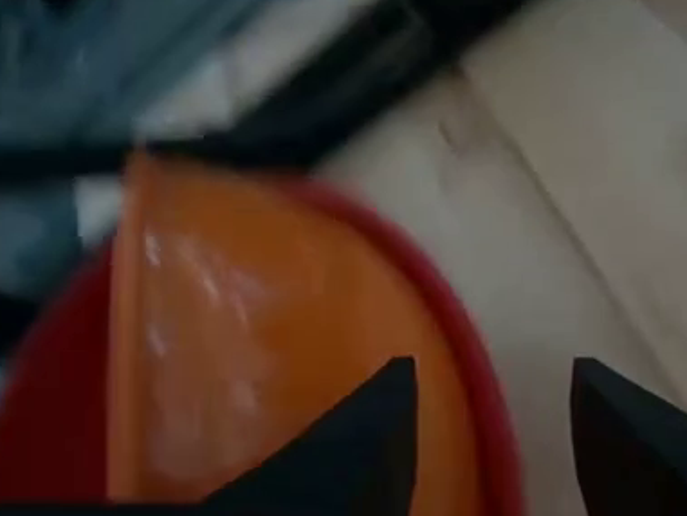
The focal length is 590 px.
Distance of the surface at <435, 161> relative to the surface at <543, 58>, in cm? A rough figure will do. Approximately 8 cm.
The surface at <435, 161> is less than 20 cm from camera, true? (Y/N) N.
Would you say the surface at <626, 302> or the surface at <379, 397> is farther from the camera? The surface at <626, 302>.
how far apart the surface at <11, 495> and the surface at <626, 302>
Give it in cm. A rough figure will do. Approximately 27 cm.
